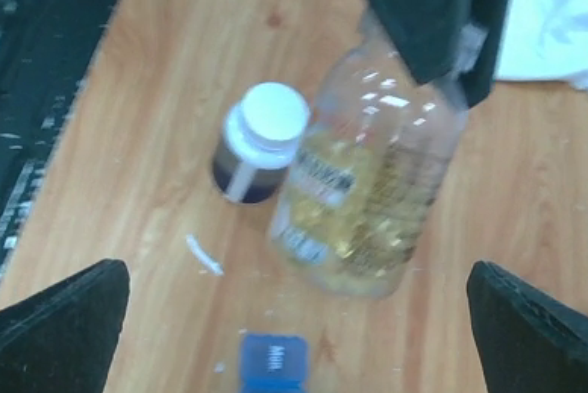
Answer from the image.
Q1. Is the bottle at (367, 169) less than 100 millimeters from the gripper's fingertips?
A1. Yes.

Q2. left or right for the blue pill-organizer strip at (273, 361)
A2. Left.

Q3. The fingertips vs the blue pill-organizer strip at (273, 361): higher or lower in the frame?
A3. Higher.

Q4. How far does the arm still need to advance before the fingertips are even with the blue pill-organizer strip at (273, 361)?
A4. Around 2.8 inches.

